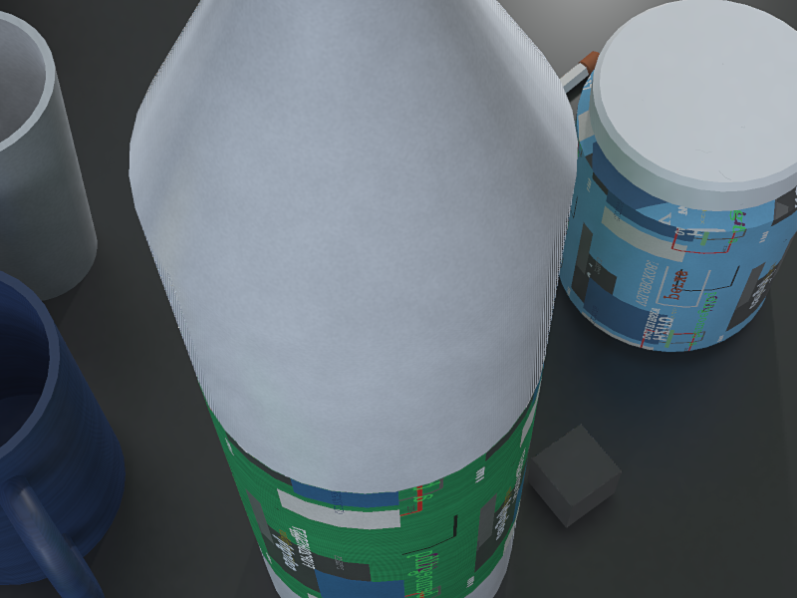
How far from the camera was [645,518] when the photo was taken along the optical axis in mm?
460

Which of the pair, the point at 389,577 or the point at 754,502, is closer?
the point at 389,577

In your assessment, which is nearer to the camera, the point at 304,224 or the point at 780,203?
the point at 304,224

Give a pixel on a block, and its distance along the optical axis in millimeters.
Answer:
(573, 474), 445 millimeters

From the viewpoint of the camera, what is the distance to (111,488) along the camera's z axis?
1.488 feet

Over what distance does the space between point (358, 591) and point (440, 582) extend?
24mm

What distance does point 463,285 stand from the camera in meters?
0.23

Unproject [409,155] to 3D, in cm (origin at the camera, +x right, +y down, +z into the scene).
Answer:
(0.2, -2.4, 21.7)

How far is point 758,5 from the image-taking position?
22.48 inches

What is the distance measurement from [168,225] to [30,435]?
16.2cm

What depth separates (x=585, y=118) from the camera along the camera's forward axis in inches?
16.91

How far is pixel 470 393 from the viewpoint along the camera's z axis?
0.27 meters

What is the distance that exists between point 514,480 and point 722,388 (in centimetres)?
15.7

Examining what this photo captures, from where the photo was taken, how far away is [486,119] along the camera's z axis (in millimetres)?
224

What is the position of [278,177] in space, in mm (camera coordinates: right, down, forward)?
(-20, -20, 219)

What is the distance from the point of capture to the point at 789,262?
0.51 m

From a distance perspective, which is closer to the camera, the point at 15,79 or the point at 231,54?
the point at 231,54

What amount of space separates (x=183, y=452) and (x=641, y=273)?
0.18 meters
